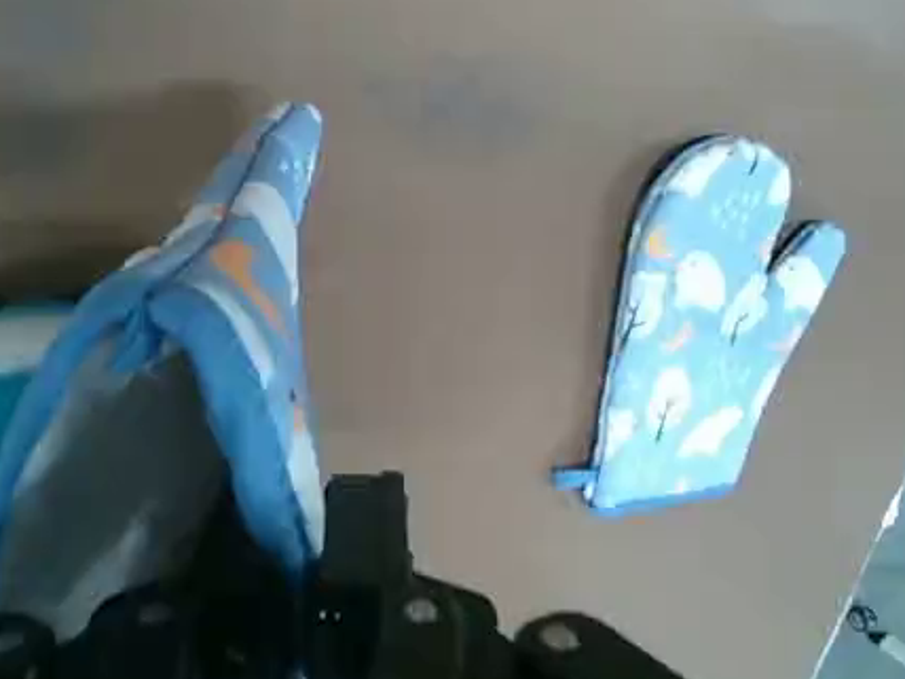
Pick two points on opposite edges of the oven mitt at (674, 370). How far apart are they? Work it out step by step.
Physical size ≈ 25.8 cm
Opposite edges: (608, 513), (776, 155)
Size in pixels = √((776 − 608)² + (513 − 155)²) = 395 px
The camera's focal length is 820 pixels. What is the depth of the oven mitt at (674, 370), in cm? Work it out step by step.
Distance = focal length × physical size ÷ size in pixels = 820 × 25.8 ÷ 395 = 53.6 cm
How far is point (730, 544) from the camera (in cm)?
64.9
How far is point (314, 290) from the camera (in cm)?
43.6
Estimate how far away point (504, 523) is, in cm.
55.4
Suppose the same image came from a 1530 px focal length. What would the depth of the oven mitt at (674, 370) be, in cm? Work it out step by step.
Distance = focal length × physical size ÷ size in pixels = 1530 × 25.8 ÷ 395 = 99.9 cm
